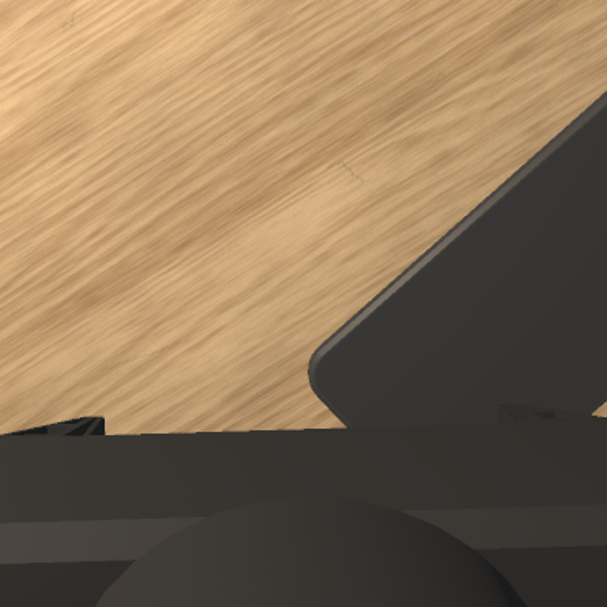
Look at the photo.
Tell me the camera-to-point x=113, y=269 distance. The estimated depth of point x=113, y=269 from the camera is 22.6 cm.
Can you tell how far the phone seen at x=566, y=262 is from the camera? The phone seen at x=566, y=262 is at a depth of 22.3 cm.
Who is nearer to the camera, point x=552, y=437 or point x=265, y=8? Between point x=552, y=437 and point x=265, y=8, the lens is nearest to point x=552, y=437.
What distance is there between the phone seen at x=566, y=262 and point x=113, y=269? The phone seen at x=566, y=262 and point x=113, y=269 sit about 14.3 cm from each other.
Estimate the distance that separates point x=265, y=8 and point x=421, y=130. Between point x=265, y=8 and point x=421, y=130, the distance is 6.0 cm.
